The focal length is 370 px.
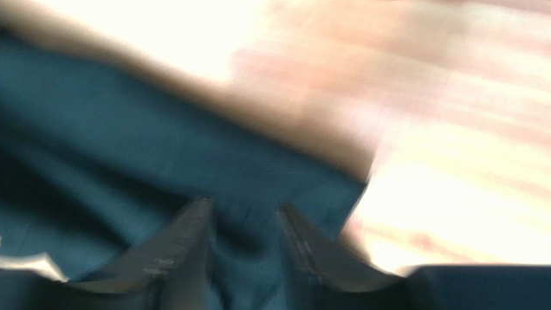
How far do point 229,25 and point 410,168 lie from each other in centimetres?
10.9

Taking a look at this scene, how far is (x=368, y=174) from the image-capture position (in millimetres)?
195

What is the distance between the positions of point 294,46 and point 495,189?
115mm

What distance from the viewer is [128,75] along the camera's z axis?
0.629ft

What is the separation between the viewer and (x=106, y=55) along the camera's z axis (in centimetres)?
18.9

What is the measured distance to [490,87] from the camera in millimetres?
155

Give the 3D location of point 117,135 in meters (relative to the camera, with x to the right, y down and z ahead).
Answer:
(-0.093, -0.011, 0.211)

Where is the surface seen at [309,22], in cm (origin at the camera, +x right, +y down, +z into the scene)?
(1.4, -5.4, 15.7)

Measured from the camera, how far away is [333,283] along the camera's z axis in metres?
0.067

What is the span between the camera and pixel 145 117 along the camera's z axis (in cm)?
20.0

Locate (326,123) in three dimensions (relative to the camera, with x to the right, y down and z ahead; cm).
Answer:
(2.4, -1.5, 18.3)

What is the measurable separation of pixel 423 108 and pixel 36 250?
31.2 centimetres

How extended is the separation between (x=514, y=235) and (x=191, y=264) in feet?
0.572

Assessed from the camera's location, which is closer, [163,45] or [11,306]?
[11,306]

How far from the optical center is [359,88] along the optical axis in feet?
0.553

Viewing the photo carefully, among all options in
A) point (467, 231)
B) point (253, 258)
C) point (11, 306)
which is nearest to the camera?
point (11, 306)

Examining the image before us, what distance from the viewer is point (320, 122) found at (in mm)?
183

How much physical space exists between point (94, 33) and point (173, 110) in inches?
2.16

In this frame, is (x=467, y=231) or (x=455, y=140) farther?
(x=467, y=231)

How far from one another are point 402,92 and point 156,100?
0.395 feet

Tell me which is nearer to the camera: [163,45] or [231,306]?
[163,45]

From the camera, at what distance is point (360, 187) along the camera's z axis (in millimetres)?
198

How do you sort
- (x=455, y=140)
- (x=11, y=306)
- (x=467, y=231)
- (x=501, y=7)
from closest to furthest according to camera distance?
1. (x=11, y=306)
2. (x=501, y=7)
3. (x=455, y=140)
4. (x=467, y=231)
